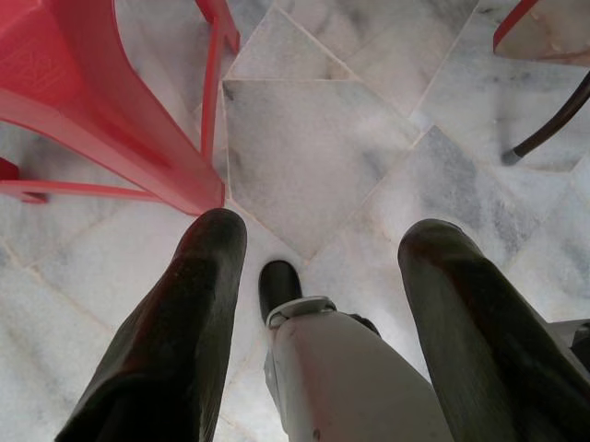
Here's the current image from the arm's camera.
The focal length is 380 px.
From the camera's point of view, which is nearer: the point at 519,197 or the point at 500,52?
the point at 500,52

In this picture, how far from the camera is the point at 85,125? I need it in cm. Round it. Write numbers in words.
twenty-six centimetres

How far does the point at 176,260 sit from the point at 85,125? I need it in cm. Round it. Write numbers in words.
twenty-four centimetres

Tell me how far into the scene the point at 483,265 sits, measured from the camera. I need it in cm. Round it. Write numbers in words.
eight centimetres

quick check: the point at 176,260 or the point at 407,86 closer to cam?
the point at 176,260

